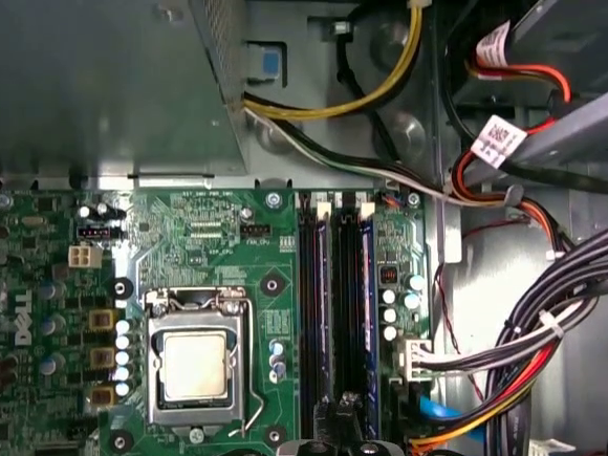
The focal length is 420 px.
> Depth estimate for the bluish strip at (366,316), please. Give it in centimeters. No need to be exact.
20cm
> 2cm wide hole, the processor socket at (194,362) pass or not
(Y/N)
N
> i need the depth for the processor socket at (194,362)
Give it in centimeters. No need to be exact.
20cm
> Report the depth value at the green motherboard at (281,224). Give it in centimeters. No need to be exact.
21cm
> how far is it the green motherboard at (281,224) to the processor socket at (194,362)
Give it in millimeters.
80mm
